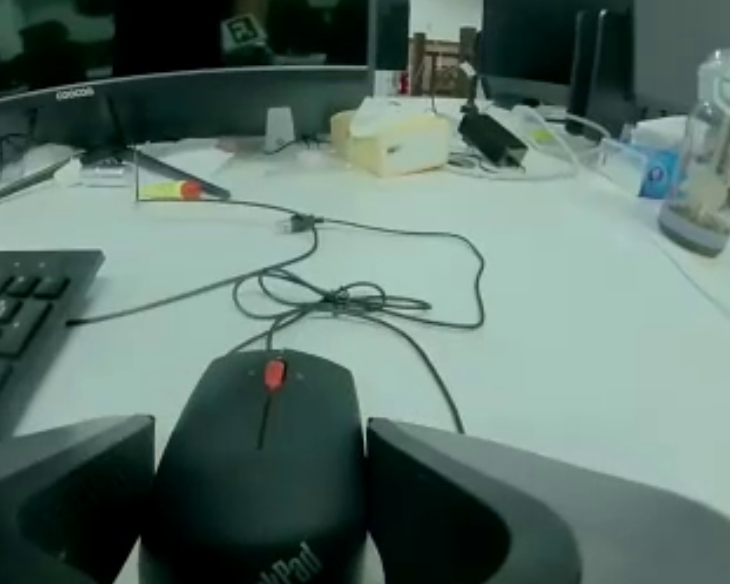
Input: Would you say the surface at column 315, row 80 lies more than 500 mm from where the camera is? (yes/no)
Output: No
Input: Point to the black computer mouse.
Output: column 259, row 510
